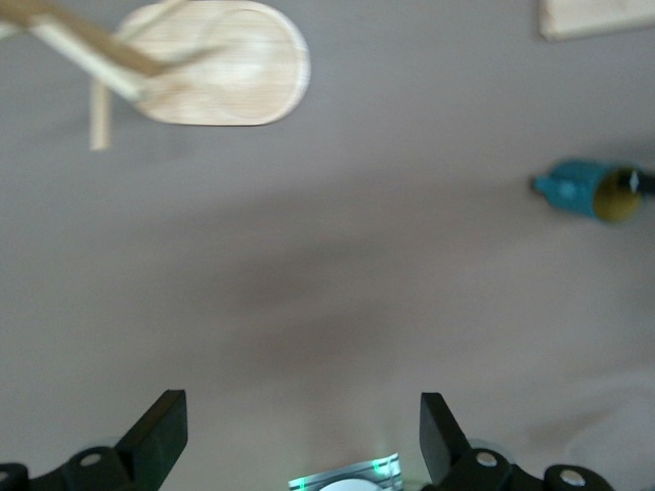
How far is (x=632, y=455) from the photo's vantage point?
778 mm

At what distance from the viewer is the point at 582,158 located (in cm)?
56.9

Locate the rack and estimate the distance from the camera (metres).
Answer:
[226, 61], 0.454 metres

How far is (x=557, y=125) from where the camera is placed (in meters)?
0.55

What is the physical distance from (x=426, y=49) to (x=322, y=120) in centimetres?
15.6

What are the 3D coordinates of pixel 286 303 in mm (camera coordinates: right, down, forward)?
(-64, 77, 571)

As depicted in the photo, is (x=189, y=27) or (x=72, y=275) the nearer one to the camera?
(x=189, y=27)

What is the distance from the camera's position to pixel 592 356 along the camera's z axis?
68.5 centimetres

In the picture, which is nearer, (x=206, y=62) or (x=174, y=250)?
(x=206, y=62)

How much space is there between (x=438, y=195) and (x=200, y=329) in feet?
1.27

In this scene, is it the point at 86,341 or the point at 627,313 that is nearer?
the point at 86,341

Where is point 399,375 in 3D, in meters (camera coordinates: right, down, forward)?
(0.111, 0.204, 0.639)

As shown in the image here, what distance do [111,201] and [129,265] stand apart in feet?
0.29

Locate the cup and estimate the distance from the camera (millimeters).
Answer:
[583, 190], 496 millimeters

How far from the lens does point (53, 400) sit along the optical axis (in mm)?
566

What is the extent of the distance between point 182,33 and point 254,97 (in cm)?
10.2

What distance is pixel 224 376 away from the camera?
0.59 meters

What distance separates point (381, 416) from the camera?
65.9 centimetres

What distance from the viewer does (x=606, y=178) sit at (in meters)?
0.50
